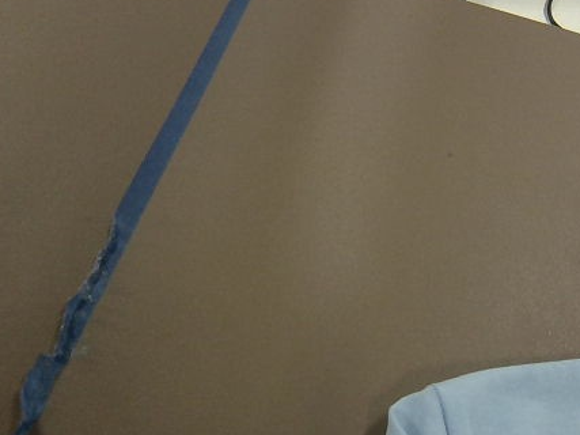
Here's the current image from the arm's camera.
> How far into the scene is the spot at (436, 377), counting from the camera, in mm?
226 millimeters
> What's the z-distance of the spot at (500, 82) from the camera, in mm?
320 millimeters
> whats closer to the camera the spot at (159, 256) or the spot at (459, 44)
the spot at (159, 256)
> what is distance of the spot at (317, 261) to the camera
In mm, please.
250 millimeters
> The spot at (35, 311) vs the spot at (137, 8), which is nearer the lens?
the spot at (35, 311)
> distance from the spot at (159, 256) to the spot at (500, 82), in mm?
193 millimeters
